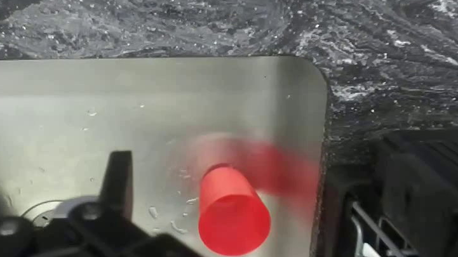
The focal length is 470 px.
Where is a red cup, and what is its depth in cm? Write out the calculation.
Position in the image: (234, 216)
Endpoints: (234, 167), (234, 256)
Size in the image = 256 − 167 = 89 px
Physical size ≈ 10.0 cm
Distance = focal length × physical size / size in the image = 470 × 10.0 / 89 = 52.8 cm
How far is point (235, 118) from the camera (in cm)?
53.9
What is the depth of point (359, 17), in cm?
35.8
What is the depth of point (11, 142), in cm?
53.8
